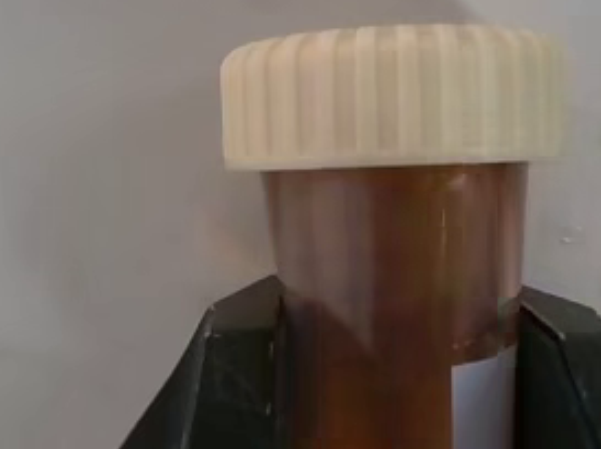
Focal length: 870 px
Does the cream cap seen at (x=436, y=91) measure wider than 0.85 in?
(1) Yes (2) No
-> (2) No
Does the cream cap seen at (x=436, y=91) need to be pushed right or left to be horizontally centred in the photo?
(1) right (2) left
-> (2) left
